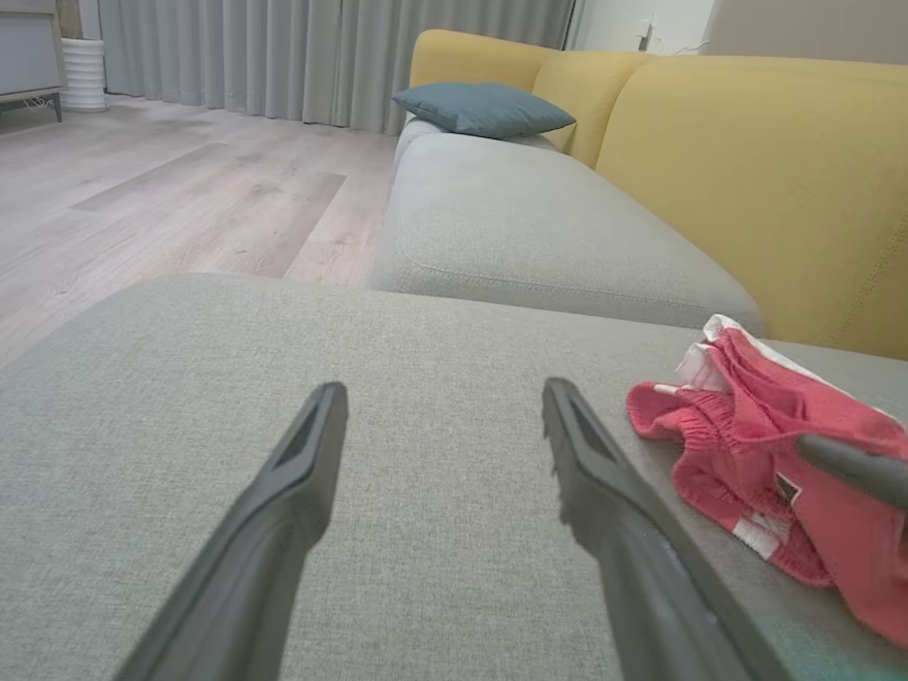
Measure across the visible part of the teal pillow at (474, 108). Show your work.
Physical size ≈ 65.0 cm
Opposite edges: (392, 98), (573, 120)
Size in pixels = √((573 − 392)² + (120 − 98)²) = 182 px
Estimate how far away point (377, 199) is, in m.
2.086
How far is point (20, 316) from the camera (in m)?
0.984
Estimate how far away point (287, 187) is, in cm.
203.3
